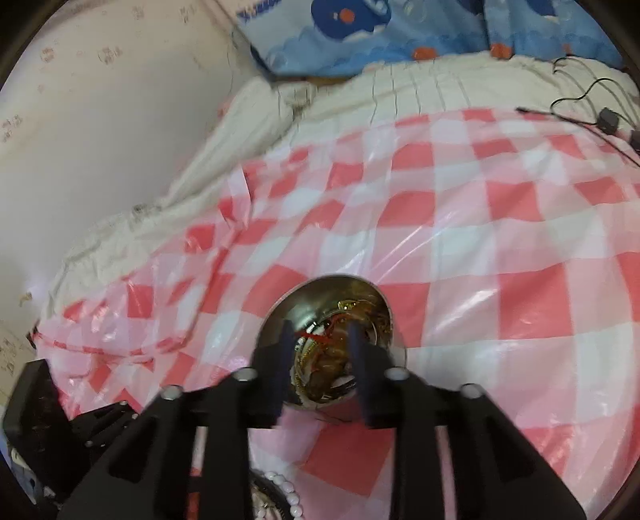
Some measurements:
whether the spot at pixel column 222, row 237 is farther from the viewer than the spot at pixel column 413, row 285 Yes
What's the distance from my viewpoint to the spot at pixel column 282, row 449? No need to be exact. Use a full sentence. The z-distance from the camera to the spot at pixel column 282, row 449 is 14 cm.
Nearer to camera: the spot at pixel column 217, row 89, or the spot at pixel column 176, row 365? Use a full sentence. Between the spot at pixel column 217, row 89 and the spot at pixel column 176, row 365, the one closer to the camera is the spot at pixel column 176, row 365.
Of the spot at pixel column 233, row 381 and the spot at pixel column 433, row 265, which lies nearer to the camera? Use a full sentence. Between the spot at pixel column 233, row 381 and the spot at pixel column 433, row 265, the lens is nearest to the spot at pixel column 233, row 381.
What distance is there between the spot at pixel column 176, row 365 and the spot at pixel column 233, row 381? No need to be exact. Use a full sentence. The real-world distance between the spot at pixel column 176, row 365 and the spot at pixel column 233, row 381 is approximately 23 cm.
How far are the spot at pixel column 413, row 285 and the spot at pixel column 433, row 265 from each other? No need to be exact. Use a full sentence. distance from the spot at pixel column 413, row 285 to the spot at pixel column 433, row 265 is roughly 2 cm
